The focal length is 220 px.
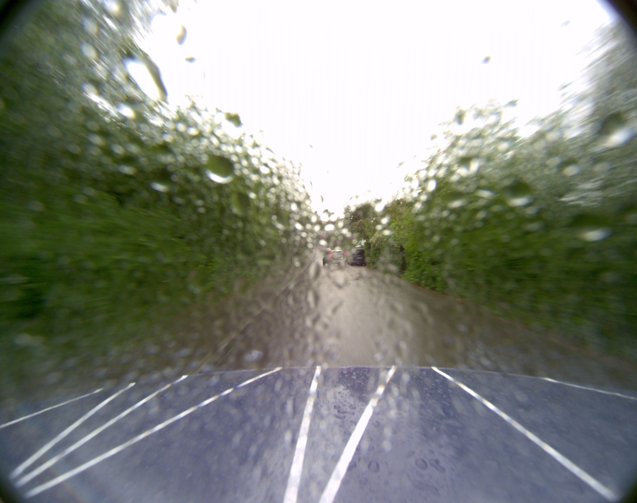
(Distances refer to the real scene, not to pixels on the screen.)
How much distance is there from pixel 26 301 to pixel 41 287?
19 centimetres

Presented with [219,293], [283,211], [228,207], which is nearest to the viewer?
[219,293]

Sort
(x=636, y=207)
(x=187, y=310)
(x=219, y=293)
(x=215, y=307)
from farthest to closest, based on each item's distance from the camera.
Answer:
1. (x=215, y=307)
2. (x=219, y=293)
3. (x=187, y=310)
4. (x=636, y=207)

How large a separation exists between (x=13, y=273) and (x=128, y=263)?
1350 millimetres

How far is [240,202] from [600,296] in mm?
7805

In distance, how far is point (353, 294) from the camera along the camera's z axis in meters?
8.21

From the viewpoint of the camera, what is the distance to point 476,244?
17.9ft

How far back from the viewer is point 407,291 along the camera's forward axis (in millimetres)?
8248

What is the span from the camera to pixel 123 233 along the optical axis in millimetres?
3816

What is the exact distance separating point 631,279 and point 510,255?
2.06 meters

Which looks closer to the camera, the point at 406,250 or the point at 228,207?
the point at 228,207

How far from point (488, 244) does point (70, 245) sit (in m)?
7.45

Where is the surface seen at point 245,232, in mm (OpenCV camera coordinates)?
(-2616, -766, 7840)

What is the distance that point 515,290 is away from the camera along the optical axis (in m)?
4.47

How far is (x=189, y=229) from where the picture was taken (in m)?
6.43

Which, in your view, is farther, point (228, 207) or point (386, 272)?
point (386, 272)

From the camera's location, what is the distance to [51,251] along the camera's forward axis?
2778 mm

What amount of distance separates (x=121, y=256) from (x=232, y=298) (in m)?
4.29

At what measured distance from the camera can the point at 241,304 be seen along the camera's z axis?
6756 millimetres

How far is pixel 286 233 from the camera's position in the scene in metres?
18.8

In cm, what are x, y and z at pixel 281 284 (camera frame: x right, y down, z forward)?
(-183, 146, 1070)

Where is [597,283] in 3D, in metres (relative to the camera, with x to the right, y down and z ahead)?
(3.83, 0.41, 3.09)
